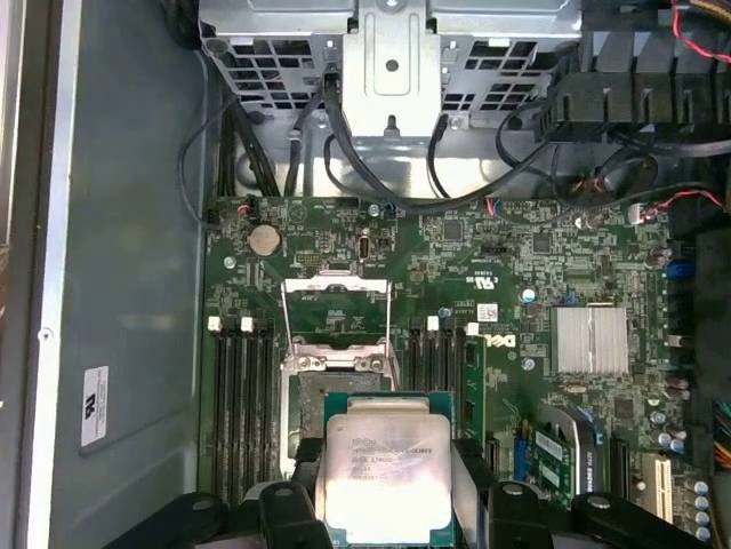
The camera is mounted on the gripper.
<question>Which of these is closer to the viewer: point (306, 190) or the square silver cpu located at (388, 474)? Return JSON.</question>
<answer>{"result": "square silver cpu located at (388, 474)"}</answer>
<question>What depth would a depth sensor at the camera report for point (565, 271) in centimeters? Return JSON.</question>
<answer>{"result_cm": 29.4}</answer>
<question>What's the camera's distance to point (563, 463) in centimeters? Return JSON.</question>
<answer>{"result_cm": 22.4}</answer>
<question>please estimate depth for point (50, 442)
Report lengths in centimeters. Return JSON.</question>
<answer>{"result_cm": 14.6}</answer>
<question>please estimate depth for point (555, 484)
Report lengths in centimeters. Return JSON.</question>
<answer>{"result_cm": 23.3}</answer>
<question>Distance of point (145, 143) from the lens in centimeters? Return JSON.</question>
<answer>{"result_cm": 21.9}</answer>
